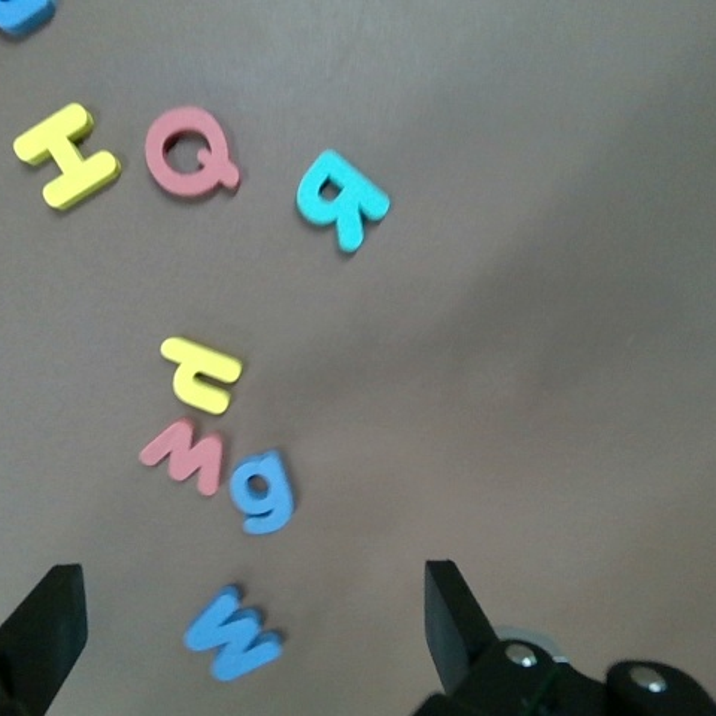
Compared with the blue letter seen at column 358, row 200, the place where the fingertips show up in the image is lower.
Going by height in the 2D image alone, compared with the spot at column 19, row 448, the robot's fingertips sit lower.
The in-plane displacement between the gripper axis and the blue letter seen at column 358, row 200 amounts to 3.7 centimeters right and 11.4 centimeters up.
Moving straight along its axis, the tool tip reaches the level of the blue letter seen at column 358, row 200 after 7.6 centimeters.
